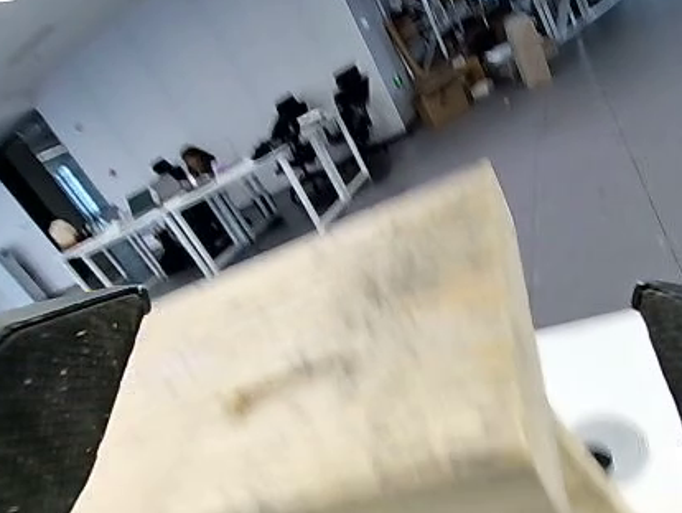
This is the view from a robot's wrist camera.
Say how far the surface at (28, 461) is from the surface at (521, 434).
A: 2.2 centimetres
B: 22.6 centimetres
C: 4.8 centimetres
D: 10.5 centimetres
D
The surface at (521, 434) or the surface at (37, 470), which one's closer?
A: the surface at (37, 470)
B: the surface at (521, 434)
A
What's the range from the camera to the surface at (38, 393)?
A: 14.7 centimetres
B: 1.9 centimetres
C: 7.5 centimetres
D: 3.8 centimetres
C
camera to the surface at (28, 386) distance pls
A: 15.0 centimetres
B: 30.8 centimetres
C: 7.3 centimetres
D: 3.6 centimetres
C
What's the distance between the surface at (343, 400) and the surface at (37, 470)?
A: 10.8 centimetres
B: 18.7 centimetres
A
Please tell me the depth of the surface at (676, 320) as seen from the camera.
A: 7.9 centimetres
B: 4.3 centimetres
A
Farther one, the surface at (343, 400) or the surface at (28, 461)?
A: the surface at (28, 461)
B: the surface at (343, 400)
B
